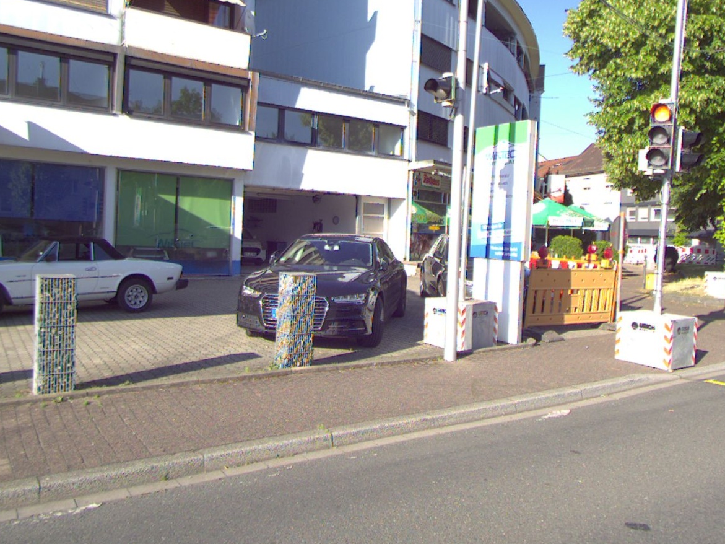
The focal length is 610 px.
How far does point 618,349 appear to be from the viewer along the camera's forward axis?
8.30m

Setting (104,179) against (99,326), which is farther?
(104,179)

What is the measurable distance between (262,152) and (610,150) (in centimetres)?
997

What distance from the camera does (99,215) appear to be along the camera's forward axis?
15.8 m

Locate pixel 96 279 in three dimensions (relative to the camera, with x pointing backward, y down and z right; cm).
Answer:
(-1003, 11, -444)

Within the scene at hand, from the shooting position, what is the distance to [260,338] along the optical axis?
8034 millimetres

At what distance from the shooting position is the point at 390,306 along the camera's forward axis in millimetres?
10890

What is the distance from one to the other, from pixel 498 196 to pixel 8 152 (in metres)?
12.3

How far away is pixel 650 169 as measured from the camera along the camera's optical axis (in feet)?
26.8

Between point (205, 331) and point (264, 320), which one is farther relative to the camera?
point (205, 331)

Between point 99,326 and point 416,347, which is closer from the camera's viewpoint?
point 416,347

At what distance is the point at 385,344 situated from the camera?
8038mm

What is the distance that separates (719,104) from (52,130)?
669 inches

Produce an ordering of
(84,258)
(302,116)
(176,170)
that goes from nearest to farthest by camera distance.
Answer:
(84,258) < (176,170) < (302,116)

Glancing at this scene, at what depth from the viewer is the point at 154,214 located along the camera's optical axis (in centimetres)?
1679

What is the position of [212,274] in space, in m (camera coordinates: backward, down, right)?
(-17.19, 0.06, -4.27)

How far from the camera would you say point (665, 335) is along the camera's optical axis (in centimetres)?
781

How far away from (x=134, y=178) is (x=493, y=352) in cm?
1223

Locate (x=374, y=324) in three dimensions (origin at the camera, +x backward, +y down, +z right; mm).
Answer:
(-9472, 779, 174)

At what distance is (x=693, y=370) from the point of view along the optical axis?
775cm

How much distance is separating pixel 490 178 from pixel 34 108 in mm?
11341

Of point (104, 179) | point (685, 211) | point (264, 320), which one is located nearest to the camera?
point (264, 320)

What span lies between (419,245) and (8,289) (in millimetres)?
15392
